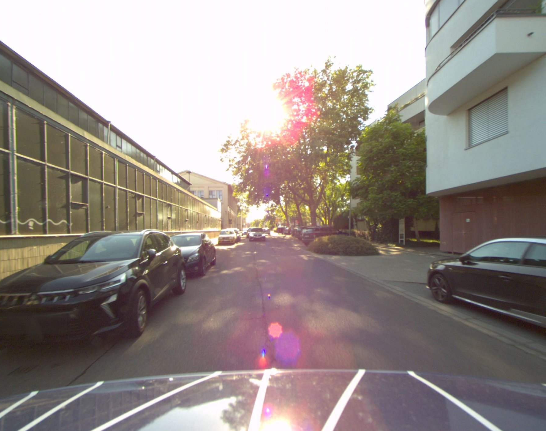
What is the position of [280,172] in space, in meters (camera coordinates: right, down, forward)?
(0.67, -4.35, 29.10)

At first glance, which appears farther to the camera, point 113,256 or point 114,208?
point 114,208

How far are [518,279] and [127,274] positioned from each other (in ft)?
18.9

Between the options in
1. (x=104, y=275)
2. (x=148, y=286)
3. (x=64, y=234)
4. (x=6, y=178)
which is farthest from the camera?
(x=64, y=234)

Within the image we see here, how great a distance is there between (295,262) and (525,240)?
8811mm

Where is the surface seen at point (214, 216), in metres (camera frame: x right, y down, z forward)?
(-8.71, 0.28, 40.96)

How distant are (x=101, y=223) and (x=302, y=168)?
75.1 ft

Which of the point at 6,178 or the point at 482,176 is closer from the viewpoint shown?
the point at 6,178

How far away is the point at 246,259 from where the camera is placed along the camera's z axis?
1442 centimetres

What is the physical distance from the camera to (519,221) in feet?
34.7

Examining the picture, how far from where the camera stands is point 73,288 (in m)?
3.42

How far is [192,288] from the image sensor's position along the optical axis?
7820 mm

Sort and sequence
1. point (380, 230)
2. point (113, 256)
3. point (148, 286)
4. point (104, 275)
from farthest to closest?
point (380, 230)
point (113, 256)
point (148, 286)
point (104, 275)

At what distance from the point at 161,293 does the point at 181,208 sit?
57.4 ft

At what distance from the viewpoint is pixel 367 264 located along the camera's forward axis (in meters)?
12.6

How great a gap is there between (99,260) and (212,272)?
541 centimetres

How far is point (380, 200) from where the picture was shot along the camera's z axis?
1791cm

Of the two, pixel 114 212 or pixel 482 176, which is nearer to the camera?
pixel 482 176

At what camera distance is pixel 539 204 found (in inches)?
387

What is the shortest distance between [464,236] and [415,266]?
3.99m

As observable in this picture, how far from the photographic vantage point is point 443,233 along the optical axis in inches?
589

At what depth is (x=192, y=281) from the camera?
8930 mm

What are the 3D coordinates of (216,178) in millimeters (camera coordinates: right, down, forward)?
(-12407, -7975, 60935)
